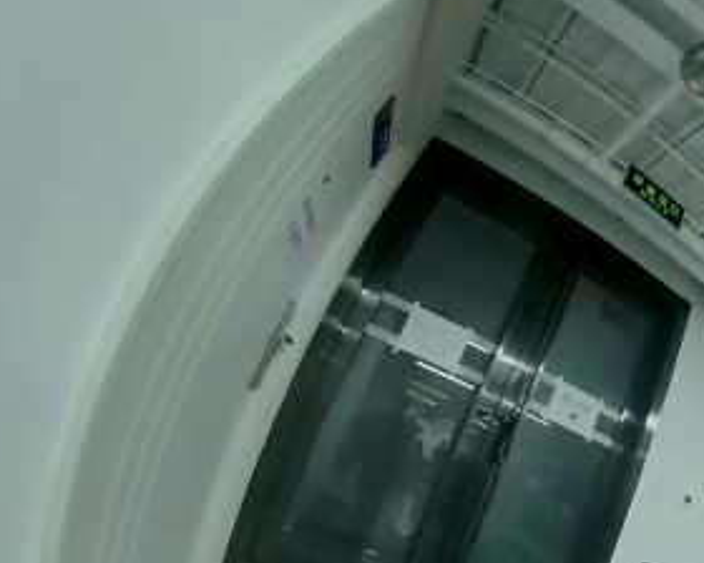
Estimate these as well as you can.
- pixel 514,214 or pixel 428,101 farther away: pixel 514,214
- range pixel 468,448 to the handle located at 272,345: 1.0 meters
